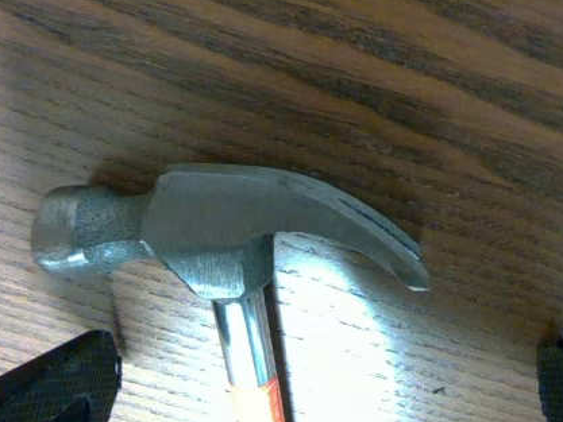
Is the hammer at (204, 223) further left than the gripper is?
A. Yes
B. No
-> A.
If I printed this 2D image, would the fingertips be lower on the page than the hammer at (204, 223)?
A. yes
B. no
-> A.
